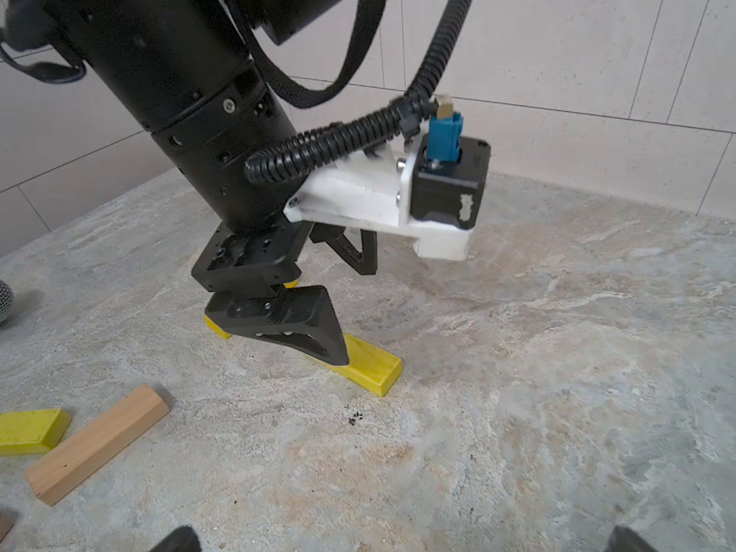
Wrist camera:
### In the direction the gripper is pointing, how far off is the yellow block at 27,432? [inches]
Around 6.9 inches forward.

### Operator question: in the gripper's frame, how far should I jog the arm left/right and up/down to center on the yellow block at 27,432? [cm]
The gripper should go 27.9 centimetres to the left and 12.7 centimetres down.

